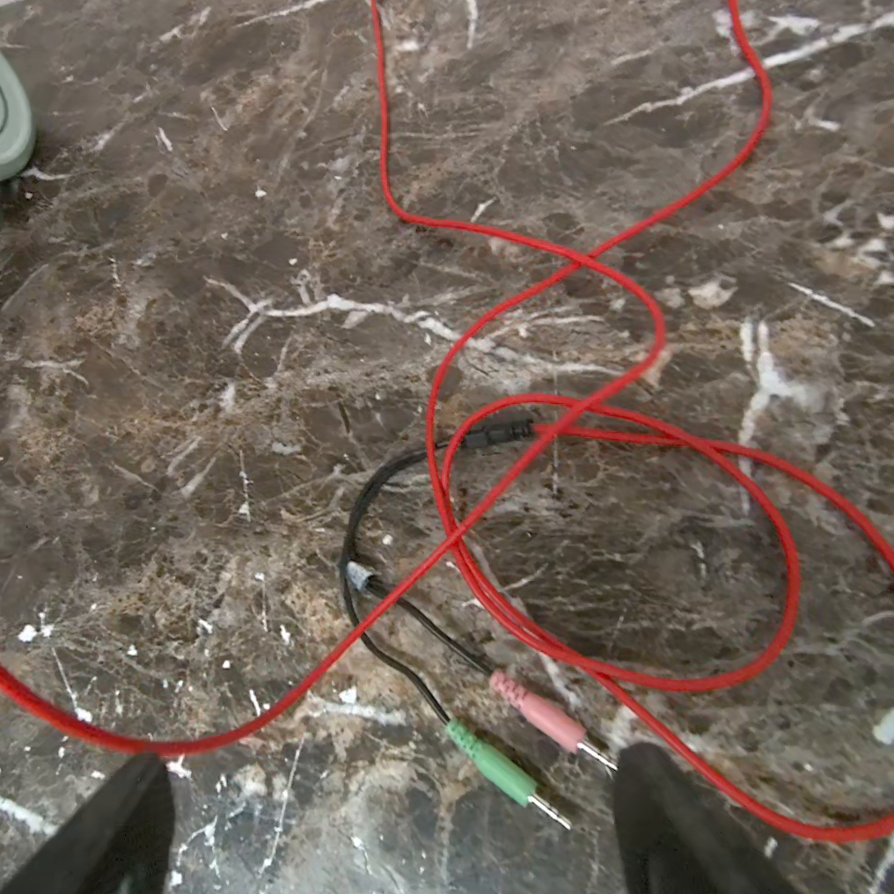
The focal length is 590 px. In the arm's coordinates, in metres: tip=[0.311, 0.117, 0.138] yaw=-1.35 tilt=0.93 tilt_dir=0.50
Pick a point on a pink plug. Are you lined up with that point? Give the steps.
Pink plug: at (543, 714)
Going straight down, the gripper lands at: (518, 742)
Offset right in the image: about 0.010 m
Offset up in the image: about 0.008 m
Image right, in the arm's axes = (cos(yaw), sin(yaw)) = (cos(-1.35), sin(-1.35)) = (0.219, -0.976)
Image up, in the arm's axes = (-sin(yaw), cos(yaw)) = (0.976, 0.219)
Move = offset right * image right + offset up * image up = 0.010 * (0.219, -0.976) + 0.008 * (0.976, 0.219) = (0.010, -0.008) m
Goal = tip + move = (0.311, 0.117) + (0.010, -0.008) = (0.321, 0.109) m
Length of the move = sqrt(0.010^2 + (-0.008)^2) = 0.013 m
Lined up (within 0.02 m)? 0.013 < 0.02, so yes
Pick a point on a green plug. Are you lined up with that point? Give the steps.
Green plug: at (493, 765)
Going straight down, the gripper lands at: (518, 742)
Offset right in the image: about -0.008 m
Offset up in the image: about -0.006 m
Image right, in the arm's axes = (cos(yaw), sin(yaw)) = (cos(-1.35), sin(-1.35)) = (0.219, -0.976)
Image up, in the arm's axes = (-sin(yaw), cos(yaw)) = (0.976, 0.219)
Move = offset right * image right + offset up * image up = -0.008 * (0.219, -0.976) + (-0.006) * (0.976, 0.219) = (-0.008, 0.006) m
Goal = tip + move = (0.311, 0.117) + (-0.008, 0.006) = (0.303, 0.123) m
Length of the move = sqrt((-0.008)^2 + 0.006^2) = 0.010 m
Lined up (within 0.02 m)? 0.010 < 0.02, so yes
